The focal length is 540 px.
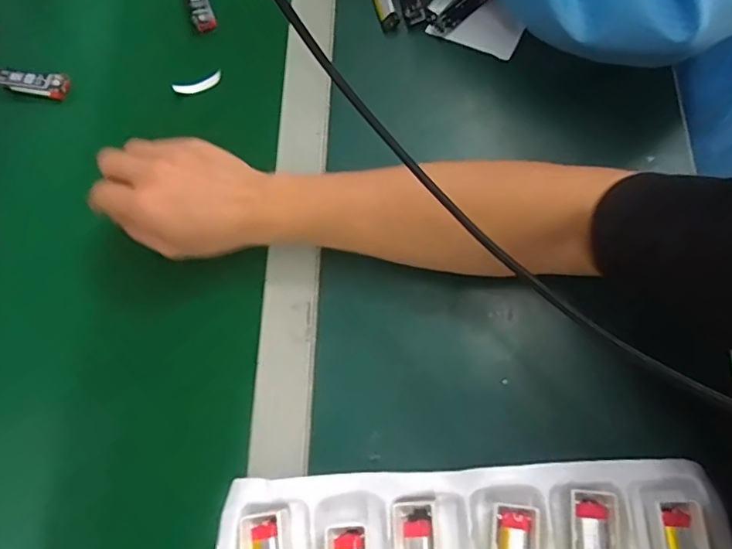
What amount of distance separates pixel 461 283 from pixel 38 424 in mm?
542

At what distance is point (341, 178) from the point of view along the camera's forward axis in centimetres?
38.5

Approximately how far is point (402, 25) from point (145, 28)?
243 millimetres

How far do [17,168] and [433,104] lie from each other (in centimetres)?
47.6

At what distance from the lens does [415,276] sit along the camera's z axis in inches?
16.28

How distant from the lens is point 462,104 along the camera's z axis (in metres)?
0.47

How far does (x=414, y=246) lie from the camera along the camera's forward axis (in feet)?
1.28

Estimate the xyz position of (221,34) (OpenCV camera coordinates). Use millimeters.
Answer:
(-134, -226, 503)

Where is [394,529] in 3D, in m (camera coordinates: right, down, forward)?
(0.020, 0.159, 0.360)

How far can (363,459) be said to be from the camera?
0.39m

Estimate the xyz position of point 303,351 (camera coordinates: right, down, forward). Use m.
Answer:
(-0.045, 0.055, 0.417)

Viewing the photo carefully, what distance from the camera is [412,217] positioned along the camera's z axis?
382 mm

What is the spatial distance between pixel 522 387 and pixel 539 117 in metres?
0.23

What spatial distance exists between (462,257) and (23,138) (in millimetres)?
529

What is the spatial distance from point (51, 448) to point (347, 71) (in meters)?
0.55

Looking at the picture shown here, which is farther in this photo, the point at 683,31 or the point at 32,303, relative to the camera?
the point at 32,303

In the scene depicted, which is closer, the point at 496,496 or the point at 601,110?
the point at 496,496

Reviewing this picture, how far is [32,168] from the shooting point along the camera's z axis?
643 mm

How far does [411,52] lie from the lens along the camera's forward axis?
1.553 feet

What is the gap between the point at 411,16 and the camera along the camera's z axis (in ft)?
1.53

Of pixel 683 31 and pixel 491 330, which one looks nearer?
pixel 683 31

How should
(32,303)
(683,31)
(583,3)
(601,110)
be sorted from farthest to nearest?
1. (32,303)
2. (601,110)
3. (583,3)
4. (683,31)

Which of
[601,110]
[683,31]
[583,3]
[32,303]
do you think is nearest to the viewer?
[683,31]
